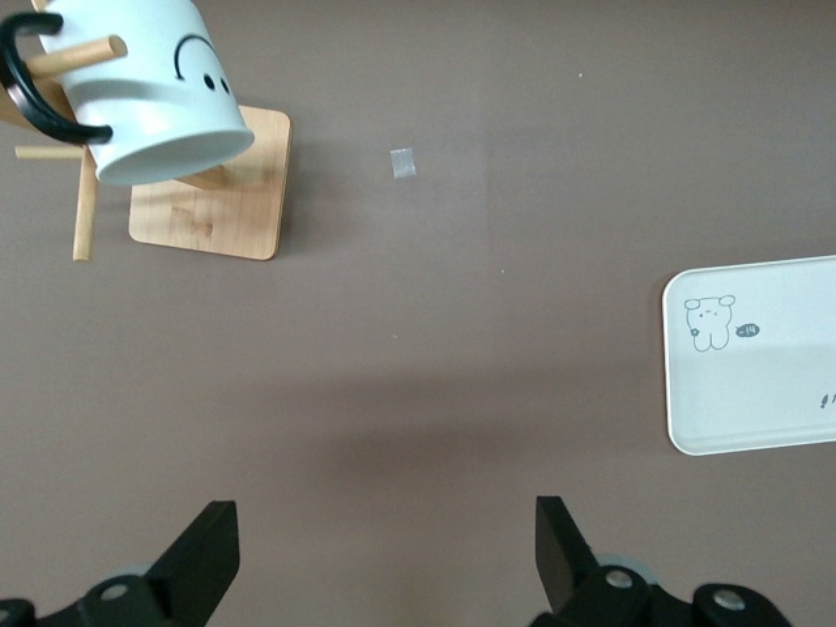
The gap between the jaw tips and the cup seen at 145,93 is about 9.8 inches.
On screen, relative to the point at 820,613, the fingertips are higher.
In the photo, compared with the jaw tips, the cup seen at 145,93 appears higher.
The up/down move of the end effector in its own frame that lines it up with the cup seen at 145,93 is 6.8 inches up.
